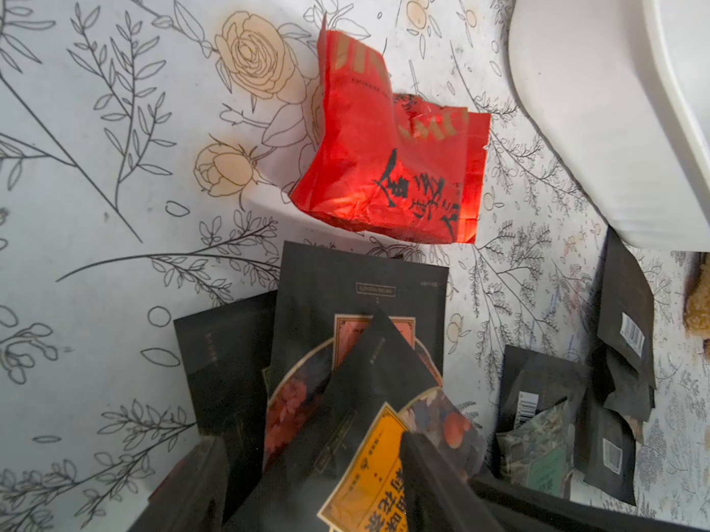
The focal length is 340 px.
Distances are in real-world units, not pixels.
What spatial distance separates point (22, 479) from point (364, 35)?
0.18 meters

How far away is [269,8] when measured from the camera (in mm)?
118

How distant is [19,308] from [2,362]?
1.3 cm

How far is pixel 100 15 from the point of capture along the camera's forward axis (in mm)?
85

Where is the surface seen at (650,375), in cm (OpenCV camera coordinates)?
(22.1, 7.8, 30.0)

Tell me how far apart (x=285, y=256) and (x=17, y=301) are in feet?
0.23

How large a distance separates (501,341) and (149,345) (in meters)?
0.18

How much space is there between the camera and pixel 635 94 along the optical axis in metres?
0.17

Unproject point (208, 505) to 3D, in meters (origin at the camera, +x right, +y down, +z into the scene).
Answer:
(-0.035, 0.052, 0.078)

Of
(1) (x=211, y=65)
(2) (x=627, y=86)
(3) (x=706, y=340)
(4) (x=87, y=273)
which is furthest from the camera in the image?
(3) (x=706, y=340)

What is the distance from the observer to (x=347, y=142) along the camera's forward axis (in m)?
0.10

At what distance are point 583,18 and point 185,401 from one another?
0.22 m

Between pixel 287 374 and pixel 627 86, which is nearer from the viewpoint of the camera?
pixel 287 374

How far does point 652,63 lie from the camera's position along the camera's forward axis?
0.523ft

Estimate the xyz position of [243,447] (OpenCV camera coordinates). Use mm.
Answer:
(-35, 53, 105)

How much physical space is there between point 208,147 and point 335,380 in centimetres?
8.2

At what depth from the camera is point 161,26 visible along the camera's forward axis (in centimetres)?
9.5

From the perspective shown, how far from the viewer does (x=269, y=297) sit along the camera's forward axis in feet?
0.38

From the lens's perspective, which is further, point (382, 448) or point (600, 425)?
point (600, 425)

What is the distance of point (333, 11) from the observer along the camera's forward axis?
13.5 centimetres

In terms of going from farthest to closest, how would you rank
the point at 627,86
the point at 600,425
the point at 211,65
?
the point at 600,425 > the point at 627,86 > the point at 211,65

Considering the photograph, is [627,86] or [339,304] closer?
[339,304]

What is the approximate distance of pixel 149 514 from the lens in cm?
6.2
